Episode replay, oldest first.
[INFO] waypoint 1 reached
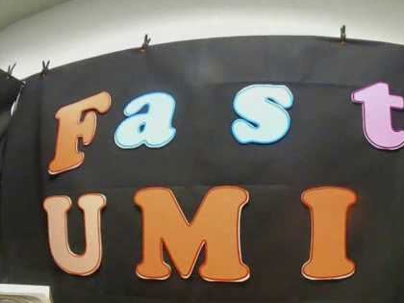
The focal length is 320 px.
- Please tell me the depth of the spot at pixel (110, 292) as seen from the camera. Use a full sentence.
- The camera is separated from the spot at pixel (110, 292) by 0.924 metres.
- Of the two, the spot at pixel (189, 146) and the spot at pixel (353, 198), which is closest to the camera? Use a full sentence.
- Between the spot at pixel (189, 146) and the spot at pixel (353, 198), the one closer to the camera is the spot at pixel (353, 198).
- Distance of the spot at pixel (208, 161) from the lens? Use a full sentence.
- The distance from the camera to the spot at pixel (208, 161) is 0.976 metres.
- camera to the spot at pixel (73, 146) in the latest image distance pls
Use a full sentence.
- Relative to the camera, the spot at pixel (73, 146) in the latest image sits at a depth of 1.133 metres.
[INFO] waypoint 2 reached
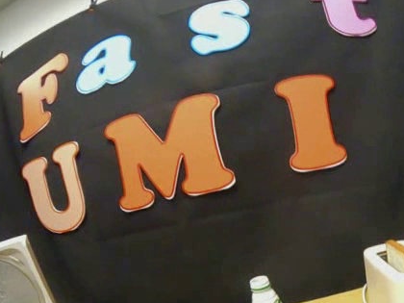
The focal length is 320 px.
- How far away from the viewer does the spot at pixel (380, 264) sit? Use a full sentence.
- The estimated depth of the spot at pixel (380, 264) from the camera is 0.429 metres.
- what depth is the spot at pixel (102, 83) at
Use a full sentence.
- The camera depth at the spot at pixel (102, 83) is 1.000 metres.
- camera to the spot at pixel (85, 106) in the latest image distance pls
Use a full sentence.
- By my estimate, the spot at pixel (85, 106) in the latest image is 1.004 metres from the camera.
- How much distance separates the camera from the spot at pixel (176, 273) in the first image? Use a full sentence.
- Seen from the camera, the spot at pixel (176, 273) in the first image lies at a depth of 0.885 metres.
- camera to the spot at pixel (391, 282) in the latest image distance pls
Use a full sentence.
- The distance from the camera to the spot at pixel (391, 282) in the latest image is 0.371 metres.
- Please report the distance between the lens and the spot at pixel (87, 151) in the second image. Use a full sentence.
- Along the camera's viewing axis, the spot at pixel (87, 151) in the second image is 0.981 metres out.
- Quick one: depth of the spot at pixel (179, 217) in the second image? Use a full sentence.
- The distance between the lens and the spot at pixel (179, 217) in the second image is 0.886 metres.
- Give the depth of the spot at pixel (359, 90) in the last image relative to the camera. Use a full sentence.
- Measured from the camera, the spot at pixel (359, 90) in the last image is 0.807 metres away.
